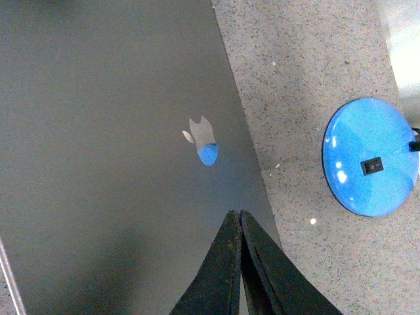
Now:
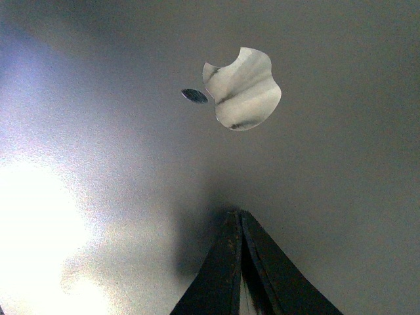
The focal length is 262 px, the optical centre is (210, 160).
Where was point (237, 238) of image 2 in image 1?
on the gripper
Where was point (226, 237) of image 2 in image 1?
on the gripper
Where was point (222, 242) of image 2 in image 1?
on the gripper
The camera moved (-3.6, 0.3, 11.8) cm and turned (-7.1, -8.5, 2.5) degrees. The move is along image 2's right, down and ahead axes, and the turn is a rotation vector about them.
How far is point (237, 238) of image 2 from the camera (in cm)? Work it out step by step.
Same point in image 1: it moves with the camera, so can't triangulate
Depth by eye ≈ 8.1 cm
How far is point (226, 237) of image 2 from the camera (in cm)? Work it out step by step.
Same point in image 1: it moves with the camera, so can't triangulate
Depth by eye ≈ 8.0 cm
